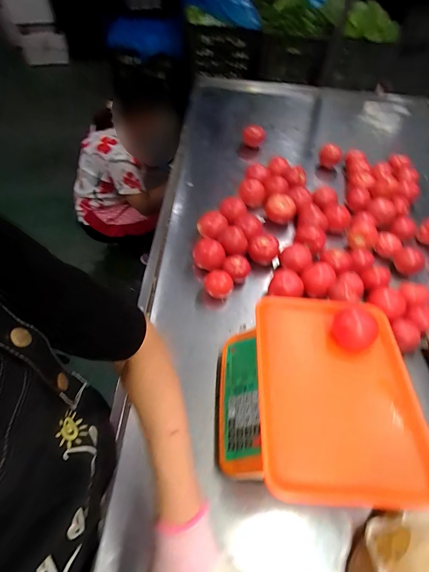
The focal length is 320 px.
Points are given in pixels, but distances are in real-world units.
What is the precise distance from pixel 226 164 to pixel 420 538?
1.059 m

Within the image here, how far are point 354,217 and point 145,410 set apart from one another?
29.19 inches

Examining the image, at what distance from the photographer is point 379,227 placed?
2.916 feet

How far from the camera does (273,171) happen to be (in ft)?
3.184

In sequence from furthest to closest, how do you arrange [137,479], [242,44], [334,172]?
[242,44] → [334,172] → [137,479]

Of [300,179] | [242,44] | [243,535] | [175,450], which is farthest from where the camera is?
[242,44]

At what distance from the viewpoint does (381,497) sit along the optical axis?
0.384 metres

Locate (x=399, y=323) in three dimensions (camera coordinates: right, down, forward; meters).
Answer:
(0.373, 0.076, 0.638)

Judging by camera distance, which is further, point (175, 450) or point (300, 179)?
point (300, 179)

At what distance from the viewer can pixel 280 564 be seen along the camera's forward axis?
50.1cm

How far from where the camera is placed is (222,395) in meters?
0.543

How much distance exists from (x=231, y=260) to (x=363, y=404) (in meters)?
0.373

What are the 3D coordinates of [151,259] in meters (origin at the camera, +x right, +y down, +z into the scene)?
(-0.145, -0.062, 0.727)

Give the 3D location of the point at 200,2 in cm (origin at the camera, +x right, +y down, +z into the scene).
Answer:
(-7.4, -149.5, 167.1)

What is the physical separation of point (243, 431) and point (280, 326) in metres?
0.184

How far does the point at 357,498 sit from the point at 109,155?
138.6cm

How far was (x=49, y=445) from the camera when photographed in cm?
30.4

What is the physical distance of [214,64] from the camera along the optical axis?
1.760m

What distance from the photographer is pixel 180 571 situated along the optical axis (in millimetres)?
307

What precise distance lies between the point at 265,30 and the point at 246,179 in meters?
1.279

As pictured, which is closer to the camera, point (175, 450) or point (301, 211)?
point (175, 450)

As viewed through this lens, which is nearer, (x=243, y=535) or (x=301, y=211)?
(x=243, y=535)

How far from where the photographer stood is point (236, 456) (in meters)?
0.471
